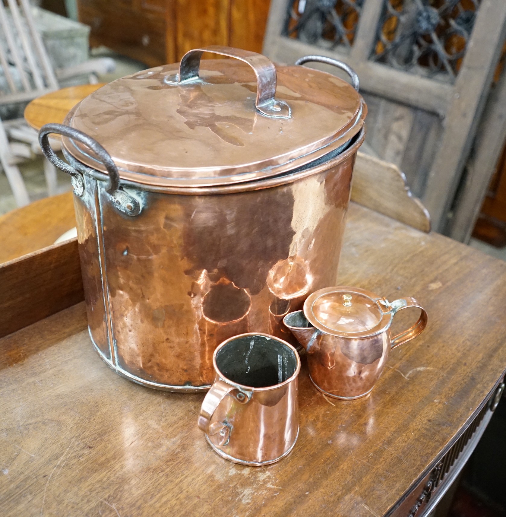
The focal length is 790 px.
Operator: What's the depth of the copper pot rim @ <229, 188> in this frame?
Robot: 89.7cm
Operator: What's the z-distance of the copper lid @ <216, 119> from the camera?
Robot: 97.3cm
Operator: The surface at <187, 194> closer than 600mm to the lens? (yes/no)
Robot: no
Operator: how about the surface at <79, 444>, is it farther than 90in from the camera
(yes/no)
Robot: no
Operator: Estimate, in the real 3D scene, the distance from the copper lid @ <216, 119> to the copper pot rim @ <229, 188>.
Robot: 12.0cm
